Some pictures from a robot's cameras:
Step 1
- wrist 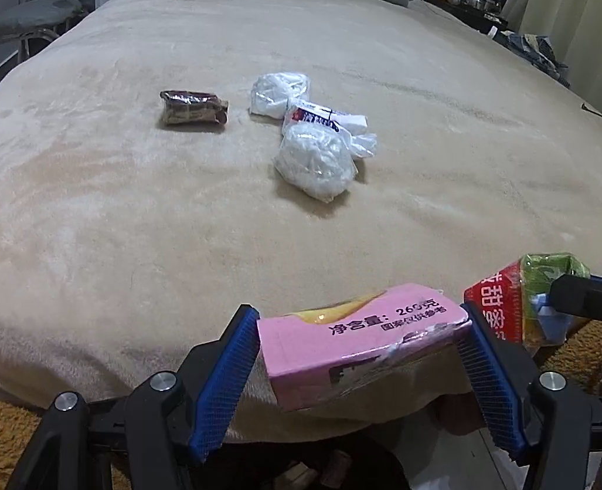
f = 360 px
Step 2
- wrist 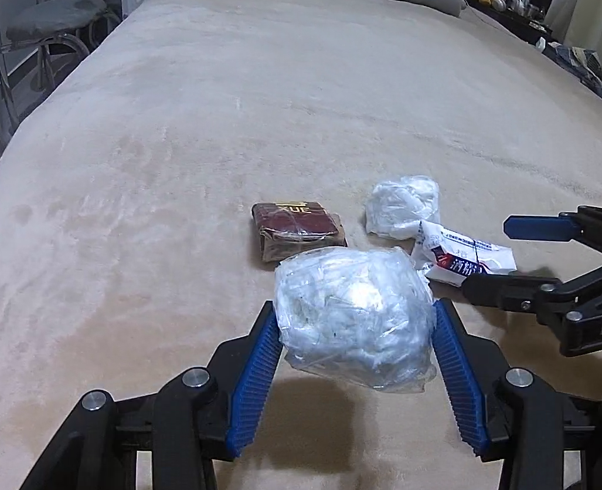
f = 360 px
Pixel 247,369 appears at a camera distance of 9 cm.
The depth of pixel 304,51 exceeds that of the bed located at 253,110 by 14 cm.
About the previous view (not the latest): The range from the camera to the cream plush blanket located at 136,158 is 25 cm.
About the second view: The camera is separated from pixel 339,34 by 58 cm.
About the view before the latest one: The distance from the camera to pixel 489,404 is 8 cm.
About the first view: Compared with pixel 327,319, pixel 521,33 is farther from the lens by 144 cm.
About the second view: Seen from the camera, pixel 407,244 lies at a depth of 26 cm.
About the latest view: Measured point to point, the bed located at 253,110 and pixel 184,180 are 11 cm apart.
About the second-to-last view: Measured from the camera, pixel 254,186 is 26 cm away.
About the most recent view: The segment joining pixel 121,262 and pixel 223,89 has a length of 23 cm.
